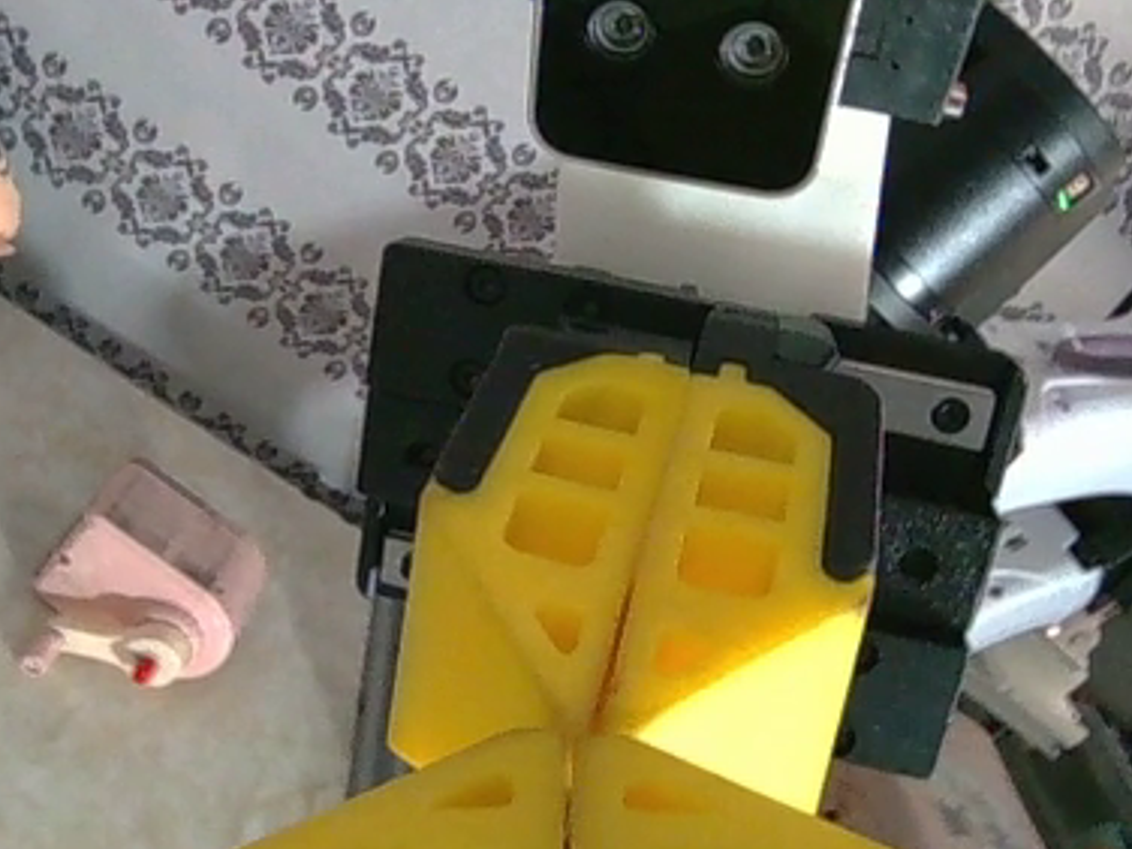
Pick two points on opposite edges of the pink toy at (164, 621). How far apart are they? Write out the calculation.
Physical size ≈ 8.6 cm
Edge pixels: (59, 549), (223, 662)
Size in pixels = √((223 - 59)² + (662 - 549)²) = 199 px
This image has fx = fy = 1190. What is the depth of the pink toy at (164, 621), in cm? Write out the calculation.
Distance = focal length · physical size / size in pixels = 1190 · 8.6 / 199 = 51.4 cm
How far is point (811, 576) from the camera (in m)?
0.126
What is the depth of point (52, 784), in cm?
45.9
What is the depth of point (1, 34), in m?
0.662
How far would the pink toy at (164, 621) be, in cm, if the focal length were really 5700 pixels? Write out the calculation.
Distance = focal length · physical size / size in pixels = 5700 · 8.6 / 199 = 246.3 cm
